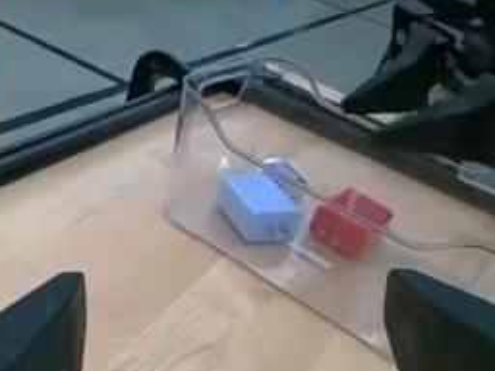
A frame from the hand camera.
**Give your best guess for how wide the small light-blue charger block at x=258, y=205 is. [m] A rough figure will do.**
0.04 meters

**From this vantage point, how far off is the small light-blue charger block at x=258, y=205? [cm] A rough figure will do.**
43 centimeters

